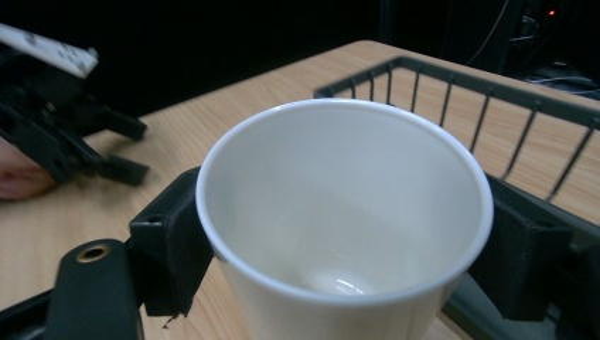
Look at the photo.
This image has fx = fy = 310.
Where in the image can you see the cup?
(344, 206)

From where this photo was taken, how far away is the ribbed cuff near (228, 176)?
no ribbed cuff visible

